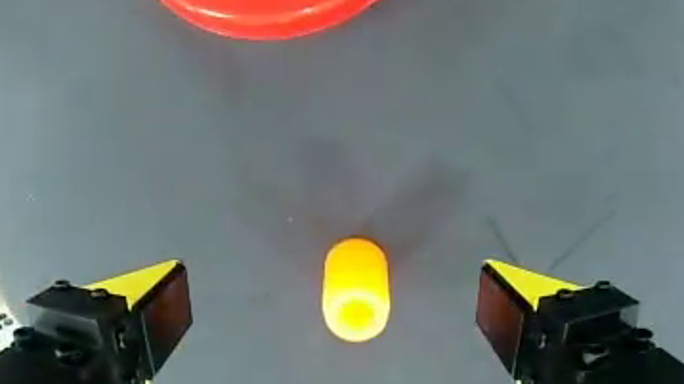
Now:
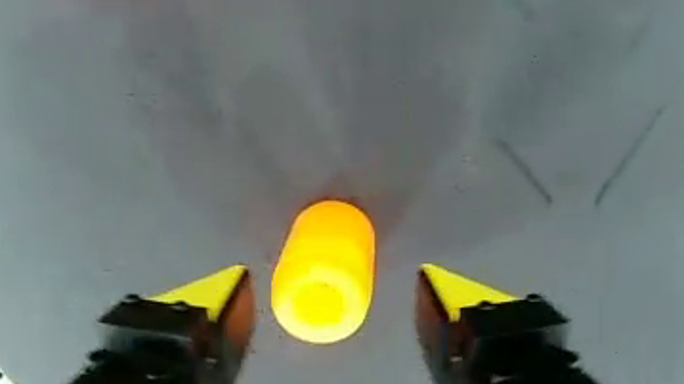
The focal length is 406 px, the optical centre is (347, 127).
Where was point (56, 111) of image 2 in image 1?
[133, 127]
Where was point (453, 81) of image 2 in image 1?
[462, 169]
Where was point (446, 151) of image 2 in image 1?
[446, 219]
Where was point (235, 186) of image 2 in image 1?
[286, 218]
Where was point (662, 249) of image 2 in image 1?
hidden
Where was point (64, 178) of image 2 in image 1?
[132, 184]
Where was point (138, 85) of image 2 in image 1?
[217, 125]
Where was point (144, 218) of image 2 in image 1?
[203, 229]
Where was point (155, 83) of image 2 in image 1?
[232, 127]
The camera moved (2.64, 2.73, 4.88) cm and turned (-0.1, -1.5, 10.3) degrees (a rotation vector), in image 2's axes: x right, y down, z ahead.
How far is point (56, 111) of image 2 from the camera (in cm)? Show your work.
Match in image 1: (133, 127)
Lens distortion: too large to triangulate
Depth by eye ≈ 15.3 cm
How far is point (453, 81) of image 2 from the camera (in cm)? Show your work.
Match in image 1: (462, 169)
Lens distortion: small
Without the rotation = (462, 169) rotated by (0.1, 1.5, -10.3) degrees = (479, 146)
Parallax in y = 146 - 81 = 65 px
Pixels from centre = 146 - 127 = 19 px
Depth = (focal length * move down - pixels from centre * move ahead) / parallax = (406 * 2.73 - 19 * 4.88) / 65 = (1108.38 - 92.72) / 65 = 1015.66 / 65 = 15.6 cm
